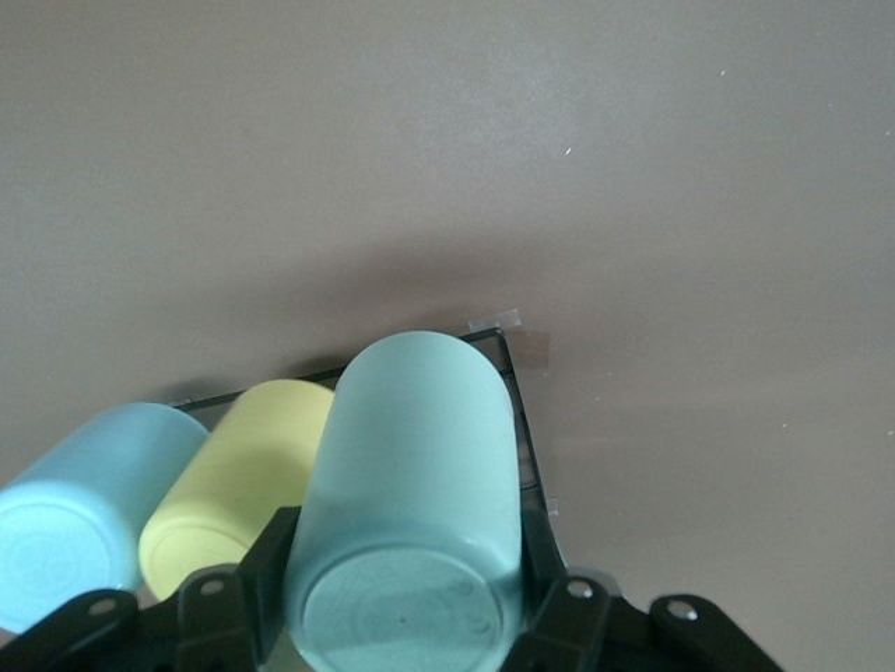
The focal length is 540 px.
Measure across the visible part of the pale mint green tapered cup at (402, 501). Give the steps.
Actual span ≈ 5.7 cm
Edges: (305, 501), (519, 501)
Span in the image = 519 − 305 = 214 px
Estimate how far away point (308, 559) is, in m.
0.124
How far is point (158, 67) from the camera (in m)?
0.289
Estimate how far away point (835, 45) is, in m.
0.284
